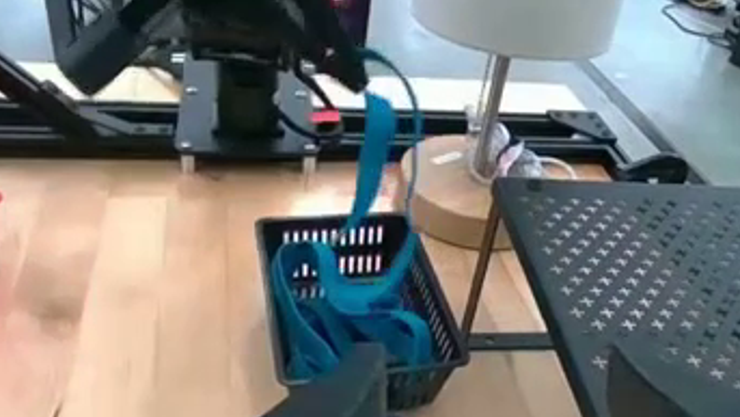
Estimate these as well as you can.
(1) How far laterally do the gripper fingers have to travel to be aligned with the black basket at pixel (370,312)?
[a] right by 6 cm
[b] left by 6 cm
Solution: b
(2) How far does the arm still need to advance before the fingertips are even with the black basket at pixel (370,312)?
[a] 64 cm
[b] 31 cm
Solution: b
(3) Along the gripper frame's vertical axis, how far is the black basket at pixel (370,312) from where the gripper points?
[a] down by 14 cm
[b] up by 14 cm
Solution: a
